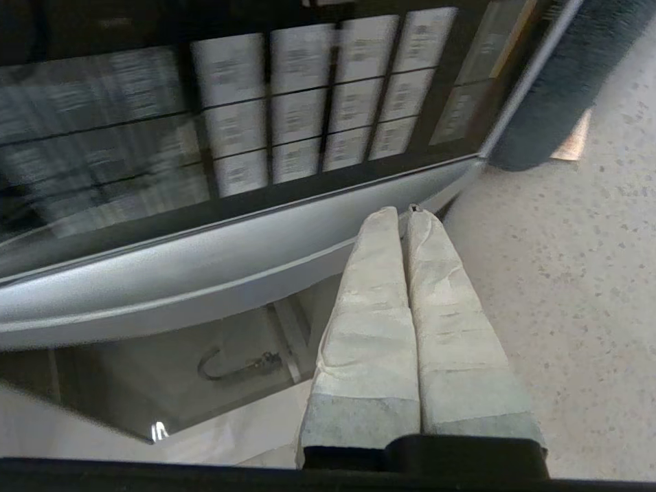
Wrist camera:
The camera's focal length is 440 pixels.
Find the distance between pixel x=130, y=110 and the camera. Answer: Maybe 11.8 cm.
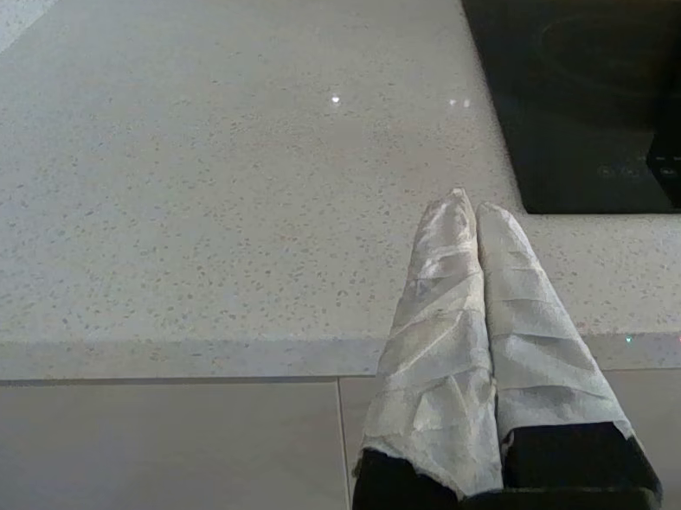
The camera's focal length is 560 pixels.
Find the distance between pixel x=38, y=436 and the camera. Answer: Maybe 39.3 cm.
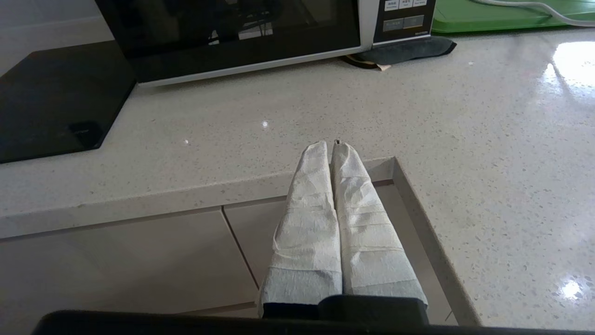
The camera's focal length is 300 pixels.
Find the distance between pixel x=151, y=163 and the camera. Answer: Maybe 39.2 cm.
